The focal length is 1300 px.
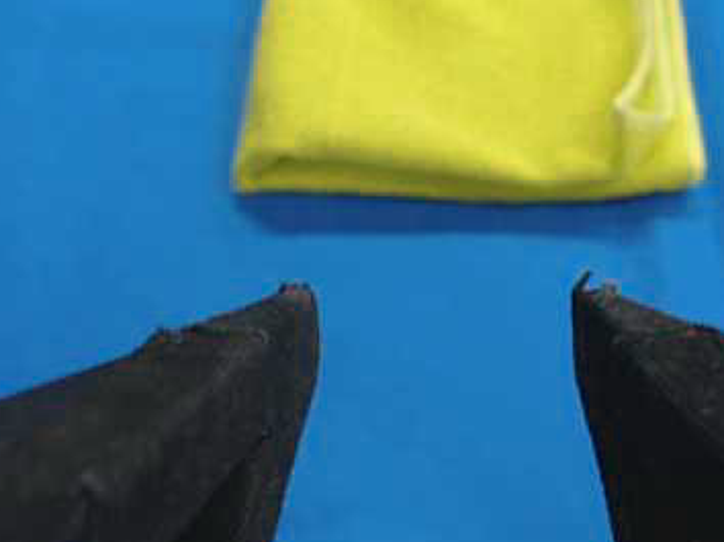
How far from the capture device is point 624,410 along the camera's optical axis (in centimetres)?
13.3

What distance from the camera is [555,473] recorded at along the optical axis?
1.122ft

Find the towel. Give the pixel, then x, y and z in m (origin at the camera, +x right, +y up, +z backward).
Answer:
[463, 46], at (0.034, 0.076, -0.440)

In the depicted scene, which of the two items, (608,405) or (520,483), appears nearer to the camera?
(608,405)

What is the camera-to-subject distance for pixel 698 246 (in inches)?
15.51

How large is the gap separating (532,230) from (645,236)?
0.035 meters

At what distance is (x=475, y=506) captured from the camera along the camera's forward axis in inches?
13.23

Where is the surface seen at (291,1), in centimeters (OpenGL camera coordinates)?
(-2.4, 9.3, -45.0)

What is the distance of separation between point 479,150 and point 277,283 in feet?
0.250

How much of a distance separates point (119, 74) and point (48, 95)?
1.00 inches

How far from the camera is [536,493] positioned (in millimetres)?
338

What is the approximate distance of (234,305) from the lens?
382 millimetres

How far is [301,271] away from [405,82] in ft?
0.253

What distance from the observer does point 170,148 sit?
1.406ft

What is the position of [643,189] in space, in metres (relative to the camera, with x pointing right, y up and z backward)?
(0.088, 0.026, -0.402)

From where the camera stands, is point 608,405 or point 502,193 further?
point 502,193

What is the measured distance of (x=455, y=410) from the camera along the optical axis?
356 mm
